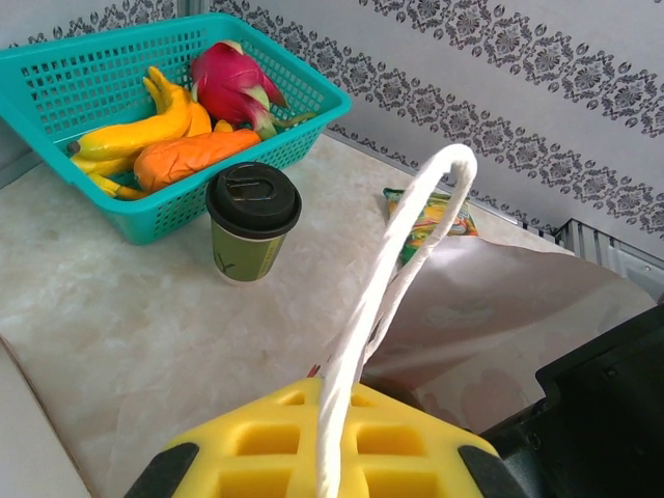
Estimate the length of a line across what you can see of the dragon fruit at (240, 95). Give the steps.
Actual size ≈ 13.3 cm
Endpoints: (199, 56), (274, 126)
Apparent size = √((274 - 199)² + (126 - 56)²) = 103 px
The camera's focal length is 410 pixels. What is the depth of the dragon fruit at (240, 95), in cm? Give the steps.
Depth = focal length × actual size / apparent size = 410 × 13.3 / 103 = 52.9 cm
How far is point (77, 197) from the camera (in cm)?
46.1
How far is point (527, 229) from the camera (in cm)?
69.8
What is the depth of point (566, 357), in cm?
14.7
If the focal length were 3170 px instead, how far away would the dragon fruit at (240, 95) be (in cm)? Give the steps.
Depth = focal length × actual size / apparent size = 3170 × 13.3 / 103 = 409.3 cm
